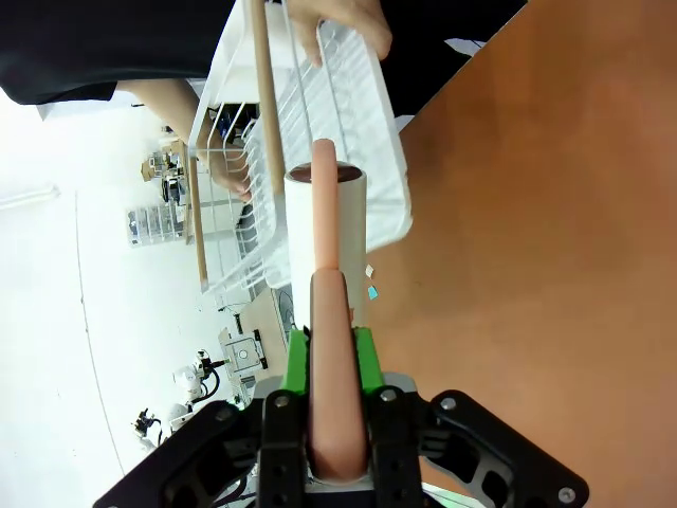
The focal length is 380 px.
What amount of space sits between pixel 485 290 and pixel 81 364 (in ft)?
19.057

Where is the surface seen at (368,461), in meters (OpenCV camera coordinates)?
(0.008, 0.057, 0.099)

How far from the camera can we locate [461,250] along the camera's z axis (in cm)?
48.7

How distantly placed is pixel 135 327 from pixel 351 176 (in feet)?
18.828

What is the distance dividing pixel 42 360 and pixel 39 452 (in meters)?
1.441

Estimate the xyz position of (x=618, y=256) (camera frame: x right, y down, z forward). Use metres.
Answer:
(0.258, -0.004, 0.290)

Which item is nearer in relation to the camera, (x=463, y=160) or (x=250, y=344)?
(x=463, y=160)

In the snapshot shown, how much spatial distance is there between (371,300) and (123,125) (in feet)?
15.513

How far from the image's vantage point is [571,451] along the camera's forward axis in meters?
0.348

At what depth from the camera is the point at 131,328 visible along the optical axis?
16.277 feet

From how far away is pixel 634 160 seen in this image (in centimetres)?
25.8

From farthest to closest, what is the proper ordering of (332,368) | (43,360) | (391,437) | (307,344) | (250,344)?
(43,360) > (250,344) > (307,344) > (332,368) > (391,437)

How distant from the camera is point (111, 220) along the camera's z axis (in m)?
5.050

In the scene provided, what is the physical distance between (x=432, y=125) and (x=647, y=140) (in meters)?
0.300

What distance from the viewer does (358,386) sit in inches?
4.59

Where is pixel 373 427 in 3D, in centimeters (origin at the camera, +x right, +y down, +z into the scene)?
(0.9, 4.6, 9.8)

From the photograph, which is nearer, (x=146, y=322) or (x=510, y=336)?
(x=510, y=336)

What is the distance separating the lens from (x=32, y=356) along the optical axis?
4.167 metres

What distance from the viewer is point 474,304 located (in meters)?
0.480

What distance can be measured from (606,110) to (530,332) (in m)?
0.256

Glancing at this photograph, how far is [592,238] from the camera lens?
0.314 meters

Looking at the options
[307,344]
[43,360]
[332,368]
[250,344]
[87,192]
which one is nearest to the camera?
[332,368]

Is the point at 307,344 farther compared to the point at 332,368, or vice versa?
the point at 307,344
